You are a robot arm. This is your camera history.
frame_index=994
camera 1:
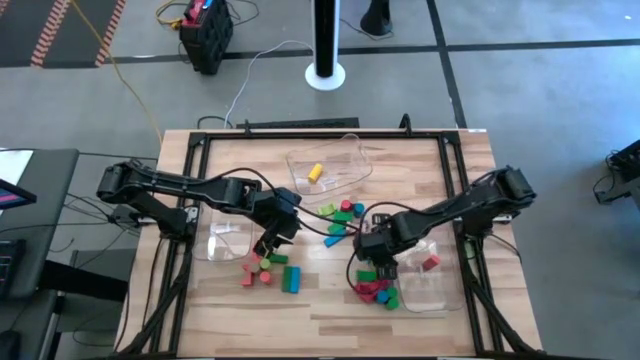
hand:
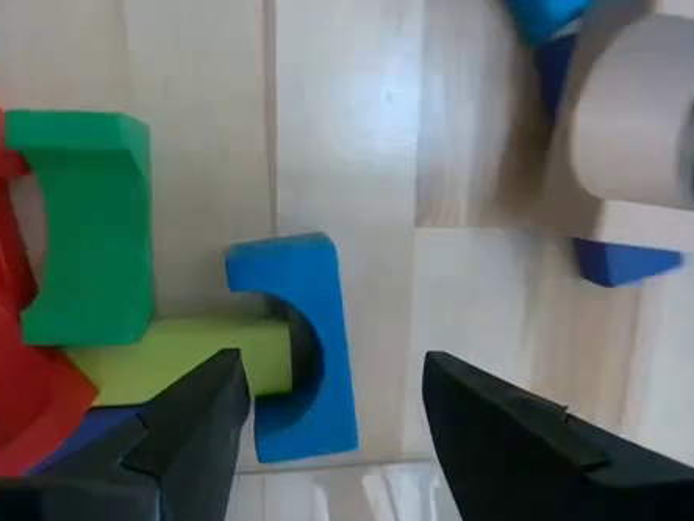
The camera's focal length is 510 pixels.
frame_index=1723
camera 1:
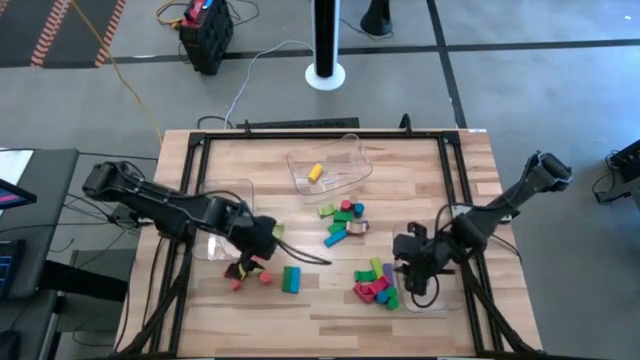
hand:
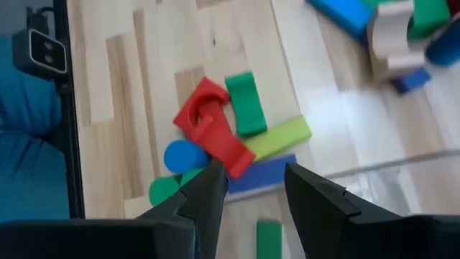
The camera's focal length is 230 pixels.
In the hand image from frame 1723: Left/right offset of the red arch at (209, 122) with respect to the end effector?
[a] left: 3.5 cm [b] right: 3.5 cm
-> [a]
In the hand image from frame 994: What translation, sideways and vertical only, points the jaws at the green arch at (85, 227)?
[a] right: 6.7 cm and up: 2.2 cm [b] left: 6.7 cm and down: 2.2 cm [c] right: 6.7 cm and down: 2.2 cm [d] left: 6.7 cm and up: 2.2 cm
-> [d]
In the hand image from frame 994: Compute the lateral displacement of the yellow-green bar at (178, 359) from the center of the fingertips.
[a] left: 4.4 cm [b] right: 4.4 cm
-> [a]
